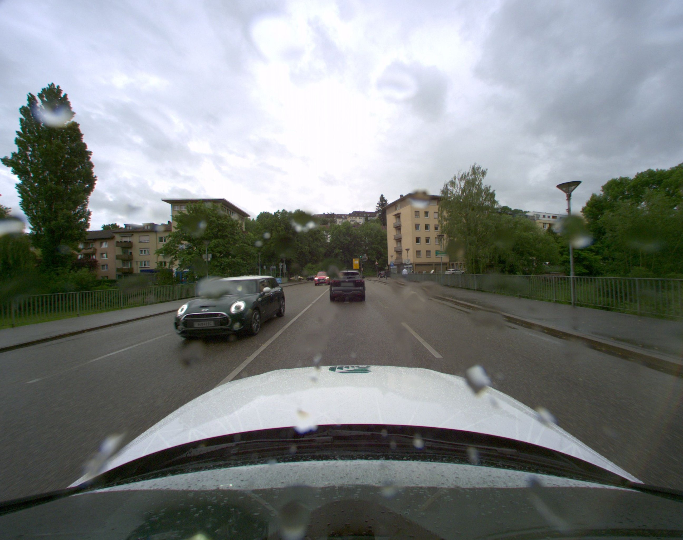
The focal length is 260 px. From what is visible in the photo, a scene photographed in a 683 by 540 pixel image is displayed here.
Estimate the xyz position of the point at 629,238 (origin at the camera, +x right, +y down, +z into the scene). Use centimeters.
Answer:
(3655, -380, 3294)

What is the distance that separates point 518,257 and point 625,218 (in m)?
13.1

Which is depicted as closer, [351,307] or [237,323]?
[237,323]

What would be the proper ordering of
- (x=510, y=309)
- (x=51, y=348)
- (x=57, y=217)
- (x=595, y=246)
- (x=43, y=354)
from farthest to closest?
(x=595, y=246) > (x=57, y=217) > (x=510, y=309) > (x=51, y=348) > (x=43, y=354)

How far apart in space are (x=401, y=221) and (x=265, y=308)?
54.7m

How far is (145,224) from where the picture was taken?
5867 centimetres

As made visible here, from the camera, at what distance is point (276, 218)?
5465cm

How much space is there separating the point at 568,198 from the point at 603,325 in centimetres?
550

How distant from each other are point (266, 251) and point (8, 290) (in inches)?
1489

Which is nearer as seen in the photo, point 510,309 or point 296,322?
point 296,322

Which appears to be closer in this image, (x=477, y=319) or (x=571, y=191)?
(x=477, y=319)

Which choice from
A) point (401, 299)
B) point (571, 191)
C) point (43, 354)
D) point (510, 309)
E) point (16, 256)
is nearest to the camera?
point (43, 354)

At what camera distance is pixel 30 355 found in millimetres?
5434

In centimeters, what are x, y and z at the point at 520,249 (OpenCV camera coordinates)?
(3115, -333, 4560)

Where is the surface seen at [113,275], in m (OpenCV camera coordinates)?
(-52.98, 1.60, 58.13)

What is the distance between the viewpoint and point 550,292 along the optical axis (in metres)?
9.95

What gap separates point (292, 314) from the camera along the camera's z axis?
29.5ft

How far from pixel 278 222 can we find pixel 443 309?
4891cm

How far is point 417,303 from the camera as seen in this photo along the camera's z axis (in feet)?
37.7

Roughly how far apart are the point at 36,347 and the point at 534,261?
60.8m

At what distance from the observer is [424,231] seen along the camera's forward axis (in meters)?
55.8

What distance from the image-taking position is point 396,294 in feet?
52.2

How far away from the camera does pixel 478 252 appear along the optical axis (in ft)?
132
